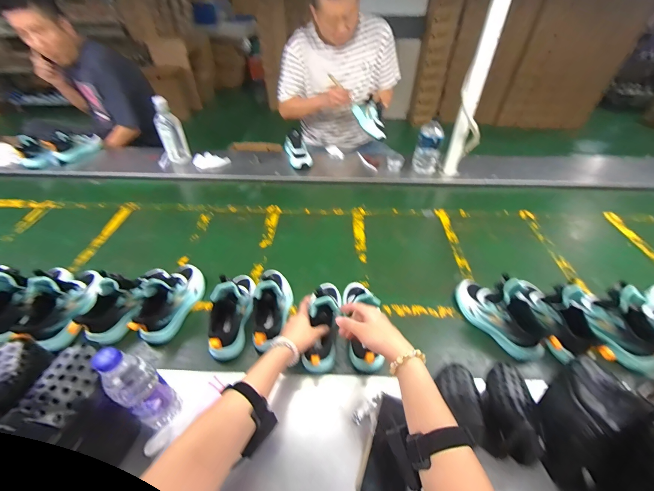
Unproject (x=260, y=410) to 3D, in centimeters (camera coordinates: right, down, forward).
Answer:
(-10.6, 26.4, 46.6)

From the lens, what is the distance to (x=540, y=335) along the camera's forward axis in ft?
2.05

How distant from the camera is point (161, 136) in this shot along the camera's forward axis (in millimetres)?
1126

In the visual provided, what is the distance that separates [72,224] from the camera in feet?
3.22

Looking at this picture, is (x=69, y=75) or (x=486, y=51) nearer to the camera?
(x=486, y=51)

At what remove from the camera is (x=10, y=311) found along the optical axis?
0.64 meters

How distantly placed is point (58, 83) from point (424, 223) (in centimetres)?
163.6

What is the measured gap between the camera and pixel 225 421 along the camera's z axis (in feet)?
1.31

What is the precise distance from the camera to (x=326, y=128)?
1402mm

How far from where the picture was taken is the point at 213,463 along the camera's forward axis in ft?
1.20

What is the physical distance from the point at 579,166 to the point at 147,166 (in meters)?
2.03

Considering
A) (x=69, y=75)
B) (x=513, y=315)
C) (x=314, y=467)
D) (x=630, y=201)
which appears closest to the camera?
(x=314, y=467)

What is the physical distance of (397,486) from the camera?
1.531 ft

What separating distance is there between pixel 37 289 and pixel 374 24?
149.4 cm

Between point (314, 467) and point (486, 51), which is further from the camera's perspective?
point (486, 51)

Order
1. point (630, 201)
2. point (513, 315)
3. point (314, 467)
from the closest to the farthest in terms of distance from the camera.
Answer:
point (314, 467) < point (513, 315) < point (630, 201)

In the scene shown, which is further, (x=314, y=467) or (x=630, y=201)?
(x=630, y=201)

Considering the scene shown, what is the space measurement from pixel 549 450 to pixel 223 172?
4.097 ft

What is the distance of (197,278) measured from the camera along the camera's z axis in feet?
2.49

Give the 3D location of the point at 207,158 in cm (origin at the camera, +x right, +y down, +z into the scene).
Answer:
(-49.7, -36.0, 121.3)

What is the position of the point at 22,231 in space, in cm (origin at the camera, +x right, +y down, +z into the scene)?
(-96.0, -4.4, 92.1)

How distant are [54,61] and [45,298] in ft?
3.74

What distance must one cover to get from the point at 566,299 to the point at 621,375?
0.532 ft
